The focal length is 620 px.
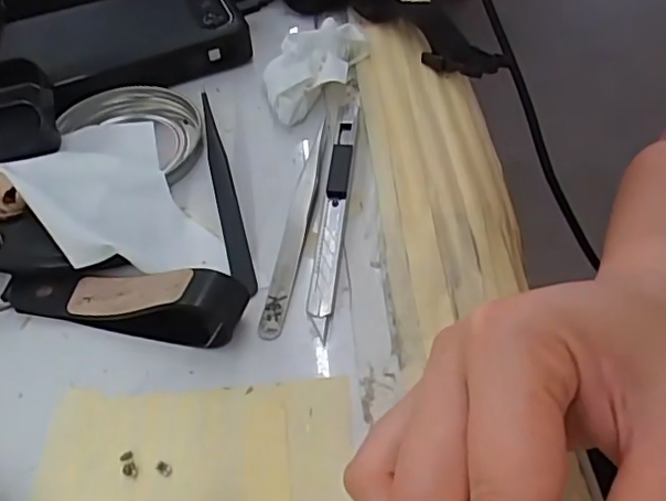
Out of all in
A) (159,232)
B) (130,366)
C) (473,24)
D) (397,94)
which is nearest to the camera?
(130,366)

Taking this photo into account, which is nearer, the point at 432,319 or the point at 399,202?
the point at 432,319

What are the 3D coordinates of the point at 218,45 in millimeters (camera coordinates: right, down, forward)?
(-66, -118, 350)

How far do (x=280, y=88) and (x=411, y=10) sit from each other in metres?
0.107

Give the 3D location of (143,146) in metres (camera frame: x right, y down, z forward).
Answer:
(-0.096, -0.053, 0.311)

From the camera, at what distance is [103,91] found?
33.6 centimetres

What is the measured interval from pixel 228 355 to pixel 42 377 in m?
0.073

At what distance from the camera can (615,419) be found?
150 mm

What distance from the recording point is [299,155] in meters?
0.313

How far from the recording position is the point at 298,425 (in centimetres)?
23.1

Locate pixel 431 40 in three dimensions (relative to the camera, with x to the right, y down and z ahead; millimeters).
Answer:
(57, -121, 352)

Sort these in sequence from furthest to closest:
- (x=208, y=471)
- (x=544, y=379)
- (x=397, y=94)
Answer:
(x=397, y=94)
(x=208, y=471)
(x=544, y=379)

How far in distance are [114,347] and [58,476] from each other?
0.170 feet

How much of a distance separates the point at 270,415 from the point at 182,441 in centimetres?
3.3

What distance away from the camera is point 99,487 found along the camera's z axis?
21.8 cm

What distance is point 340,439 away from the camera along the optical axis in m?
0.226

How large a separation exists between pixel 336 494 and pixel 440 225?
12.3cm

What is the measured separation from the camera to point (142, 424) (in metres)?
0.231

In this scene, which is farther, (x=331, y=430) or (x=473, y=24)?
(x=473, y=24)

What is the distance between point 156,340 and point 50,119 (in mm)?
127

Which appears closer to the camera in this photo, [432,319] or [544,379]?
[544,379]

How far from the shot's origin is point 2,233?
0.264 metres

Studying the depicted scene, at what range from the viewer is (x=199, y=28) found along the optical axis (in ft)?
1.142
